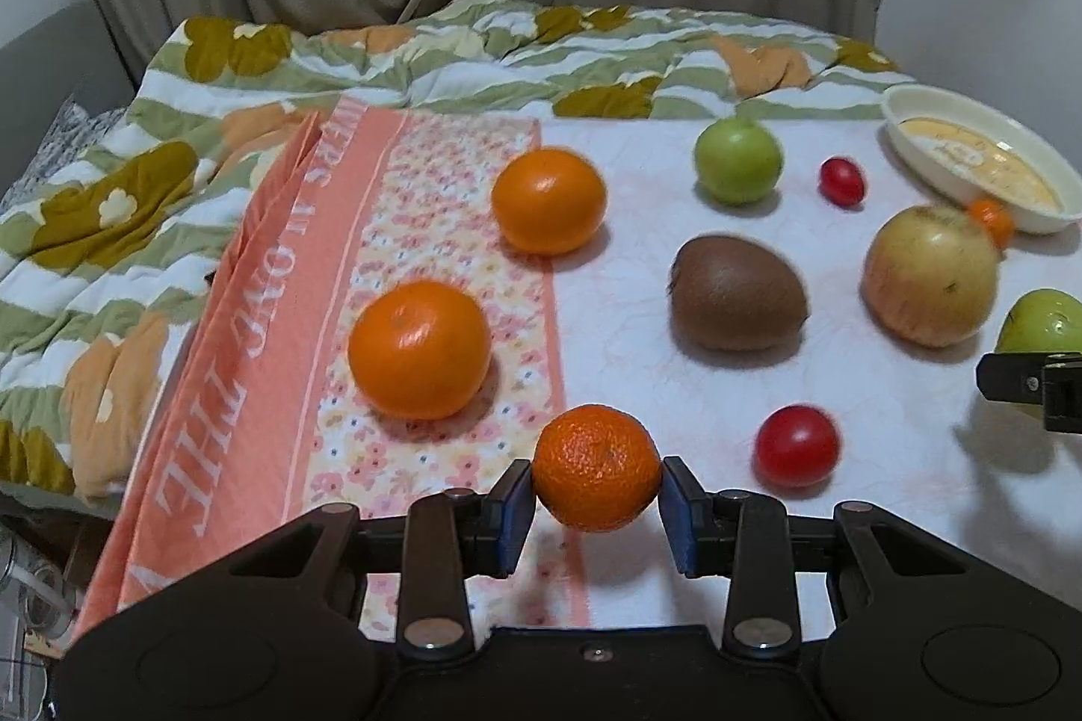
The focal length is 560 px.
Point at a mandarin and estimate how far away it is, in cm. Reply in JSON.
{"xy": [421, 342], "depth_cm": 19.8}
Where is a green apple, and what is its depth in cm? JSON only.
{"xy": [737, 154], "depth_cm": 29.2}
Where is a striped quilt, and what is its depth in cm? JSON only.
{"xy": [155, 241], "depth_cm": 59.6}
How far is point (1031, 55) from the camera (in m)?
0.73
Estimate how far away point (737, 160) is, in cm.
29.2
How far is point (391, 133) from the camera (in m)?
0.39
